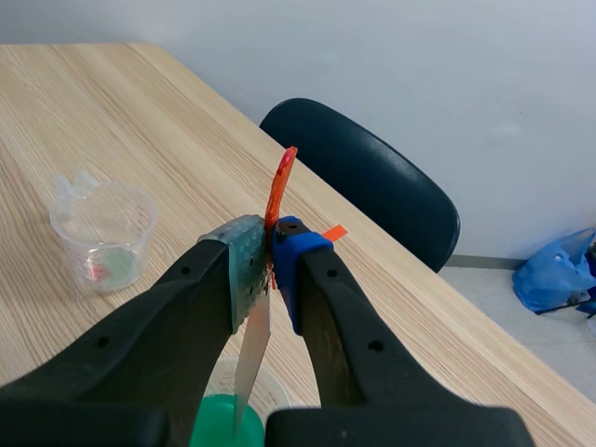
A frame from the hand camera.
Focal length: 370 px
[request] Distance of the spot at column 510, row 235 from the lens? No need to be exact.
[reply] Roughly 1.65 m from the viewpoint.
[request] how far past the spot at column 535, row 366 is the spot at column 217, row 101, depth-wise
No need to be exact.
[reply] Just about 0.25 m.
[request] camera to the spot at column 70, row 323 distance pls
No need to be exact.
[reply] 0.35 m, roughly.
